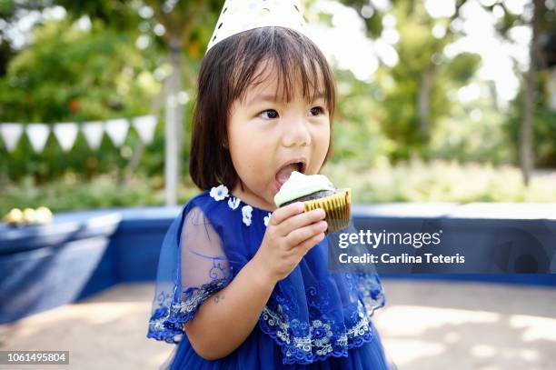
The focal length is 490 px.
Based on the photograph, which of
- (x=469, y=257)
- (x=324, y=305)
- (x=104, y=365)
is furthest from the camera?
(x=104, y=365)

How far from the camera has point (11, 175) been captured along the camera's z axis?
1127 centimetres

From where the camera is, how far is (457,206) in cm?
543

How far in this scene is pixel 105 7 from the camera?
626cm

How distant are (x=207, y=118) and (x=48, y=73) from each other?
11842mm

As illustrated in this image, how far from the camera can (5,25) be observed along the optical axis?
12.5 metres

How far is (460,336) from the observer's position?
386 centimetres

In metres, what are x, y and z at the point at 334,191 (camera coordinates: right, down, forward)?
(0.15, 0.02, 1.31)

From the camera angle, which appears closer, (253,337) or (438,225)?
(253,337)

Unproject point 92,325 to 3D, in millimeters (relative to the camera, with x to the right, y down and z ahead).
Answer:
(-1638, 1234, 4305)

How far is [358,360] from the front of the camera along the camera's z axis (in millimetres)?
1488

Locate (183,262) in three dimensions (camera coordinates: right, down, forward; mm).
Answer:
(-276, 225, 1421)

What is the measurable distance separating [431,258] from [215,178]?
2.95 ft

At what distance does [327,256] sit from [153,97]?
1314 centimetres

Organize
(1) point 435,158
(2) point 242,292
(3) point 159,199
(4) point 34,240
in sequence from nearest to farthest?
(2) point 242,292 → (4) point 34,240 → (3) point 159,199 → (1) point 435,158

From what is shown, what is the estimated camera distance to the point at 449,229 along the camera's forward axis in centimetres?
265

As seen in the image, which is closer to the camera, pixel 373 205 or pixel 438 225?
pixel 438 225

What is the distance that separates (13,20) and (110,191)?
6366 mm

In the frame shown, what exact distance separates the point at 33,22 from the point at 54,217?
30.6 feet

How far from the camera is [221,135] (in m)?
1.49

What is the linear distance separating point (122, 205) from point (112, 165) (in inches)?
130

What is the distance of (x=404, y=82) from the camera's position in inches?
971

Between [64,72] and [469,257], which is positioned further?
[64,72]
